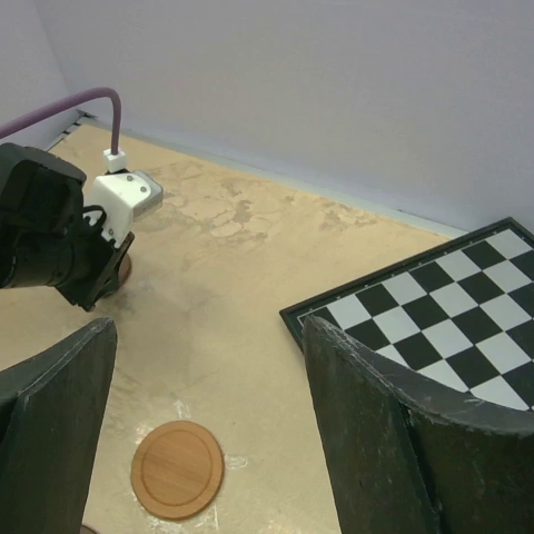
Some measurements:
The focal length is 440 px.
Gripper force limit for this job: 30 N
Q1. How far sideways must you move the gripper to be aligned with the tan coaster at x=176, y=468? Report lengths in centimeters. No need to be exact. Say it as you would aloud.
A1. three centimetres left

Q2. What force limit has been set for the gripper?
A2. 30 N

Q3. What's the distance to the tan coaster at x=176, y=468 from the camera position? Report lengths in centimeters. No need to be exact. Say it as you would aloud.
A3. forty-two centimetres

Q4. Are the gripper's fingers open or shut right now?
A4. The gripper is open.

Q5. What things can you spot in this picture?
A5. Checkered board, round wooden discs, black-and-white device with purple cable, gripper fingers

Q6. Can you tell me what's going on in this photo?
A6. Two dark gripper fingers reach over a worn tan surface with a round wooden disc and a black-and-white checkered board, while a black device with a white part and a purple cable is at the left.

